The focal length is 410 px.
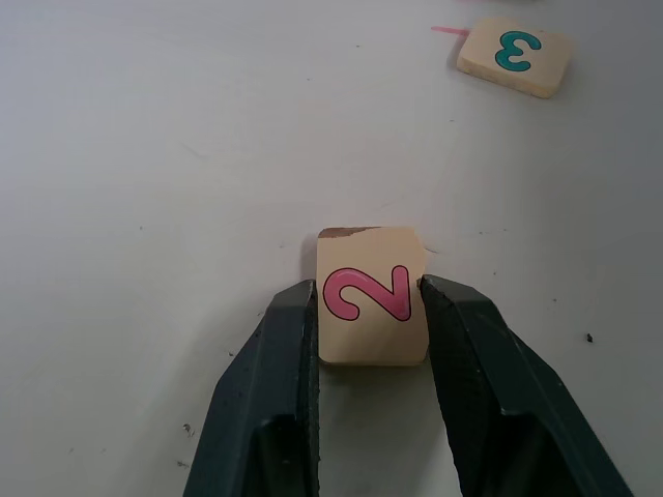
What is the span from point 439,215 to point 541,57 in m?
0.081

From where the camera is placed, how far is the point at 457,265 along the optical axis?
11.4 centimetres

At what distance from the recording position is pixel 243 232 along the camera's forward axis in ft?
0.390

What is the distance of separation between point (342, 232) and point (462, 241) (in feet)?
0.124

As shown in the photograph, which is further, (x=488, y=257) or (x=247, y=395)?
(x=488, y=257)

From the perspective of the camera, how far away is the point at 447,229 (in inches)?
4.71

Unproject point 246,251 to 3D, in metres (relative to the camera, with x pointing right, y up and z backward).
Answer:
(-0.025, -0.002, -0.116)

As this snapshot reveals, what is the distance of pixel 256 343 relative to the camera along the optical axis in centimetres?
7.1

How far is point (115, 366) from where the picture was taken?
0.330 ft

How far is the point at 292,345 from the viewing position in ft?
0.228

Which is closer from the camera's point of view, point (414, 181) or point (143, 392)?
point (143, 392)

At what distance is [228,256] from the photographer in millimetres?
115

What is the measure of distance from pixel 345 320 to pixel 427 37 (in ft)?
0.415

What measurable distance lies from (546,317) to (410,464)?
5.2 centimetres

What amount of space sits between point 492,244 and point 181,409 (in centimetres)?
9.4

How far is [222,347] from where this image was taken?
103mm

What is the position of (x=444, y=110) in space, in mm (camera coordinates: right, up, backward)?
(40, 49, -145)

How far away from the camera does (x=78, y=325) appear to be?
0.345 feet

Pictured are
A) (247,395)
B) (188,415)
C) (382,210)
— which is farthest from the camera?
(382,210)

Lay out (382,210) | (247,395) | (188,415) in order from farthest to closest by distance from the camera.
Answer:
(382,210) > (188,415) > (247,395)

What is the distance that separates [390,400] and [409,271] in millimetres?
31

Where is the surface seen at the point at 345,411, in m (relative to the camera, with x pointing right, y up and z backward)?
(0.003, -0.039, -0.095)

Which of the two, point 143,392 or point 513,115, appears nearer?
point 143,392
